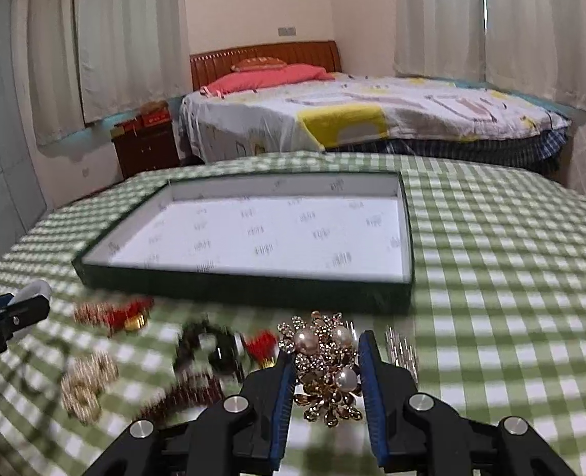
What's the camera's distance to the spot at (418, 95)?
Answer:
approx. 39.0 in
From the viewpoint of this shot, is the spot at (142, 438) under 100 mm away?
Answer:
yes
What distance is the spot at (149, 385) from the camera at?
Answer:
approx. 7.2 in
